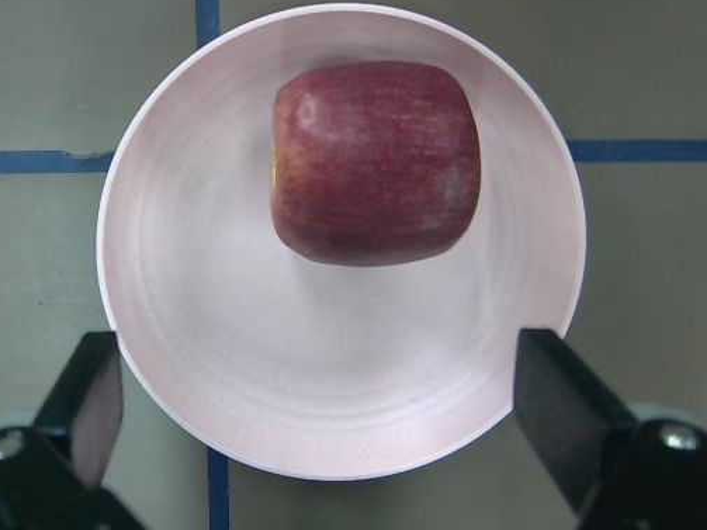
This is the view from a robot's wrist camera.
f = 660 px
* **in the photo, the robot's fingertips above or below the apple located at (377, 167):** below
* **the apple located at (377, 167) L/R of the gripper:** right
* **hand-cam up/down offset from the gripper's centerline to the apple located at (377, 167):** up: 3.6 cm
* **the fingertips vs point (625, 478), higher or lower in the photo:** higher
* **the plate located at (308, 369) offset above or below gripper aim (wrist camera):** down: 6.7 cm
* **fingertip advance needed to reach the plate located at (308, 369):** 12.2 cm
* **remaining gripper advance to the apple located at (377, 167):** 4.9 cm
